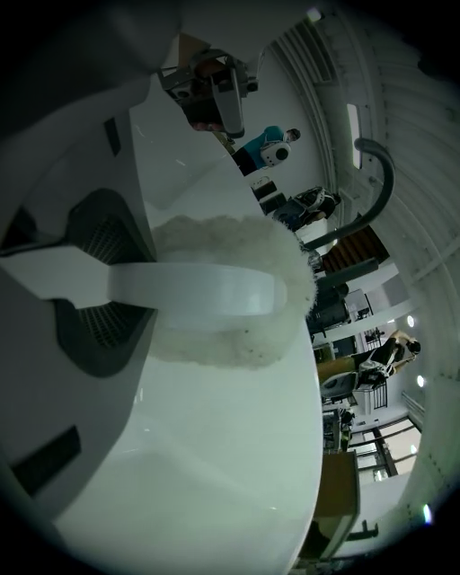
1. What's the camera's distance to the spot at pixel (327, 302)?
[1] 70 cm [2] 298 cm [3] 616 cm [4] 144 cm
[4]
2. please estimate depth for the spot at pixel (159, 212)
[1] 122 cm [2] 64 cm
[2]
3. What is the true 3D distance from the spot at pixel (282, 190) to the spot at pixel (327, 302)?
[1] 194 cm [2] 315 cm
[2]
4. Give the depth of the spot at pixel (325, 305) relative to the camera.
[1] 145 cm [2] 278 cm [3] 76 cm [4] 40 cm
[1]
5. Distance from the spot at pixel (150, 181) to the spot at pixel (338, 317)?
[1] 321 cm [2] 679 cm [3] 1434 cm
[1]
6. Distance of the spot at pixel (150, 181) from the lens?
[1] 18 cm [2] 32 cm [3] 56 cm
[3]
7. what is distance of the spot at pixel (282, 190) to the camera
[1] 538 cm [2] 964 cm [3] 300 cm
[3]
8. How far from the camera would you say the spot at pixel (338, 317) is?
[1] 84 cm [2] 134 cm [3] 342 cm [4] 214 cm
[4]
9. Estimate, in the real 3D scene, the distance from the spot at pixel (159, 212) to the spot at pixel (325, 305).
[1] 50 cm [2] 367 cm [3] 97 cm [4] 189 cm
[4]
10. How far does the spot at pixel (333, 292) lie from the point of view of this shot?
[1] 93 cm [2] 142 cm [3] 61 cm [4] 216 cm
[2]
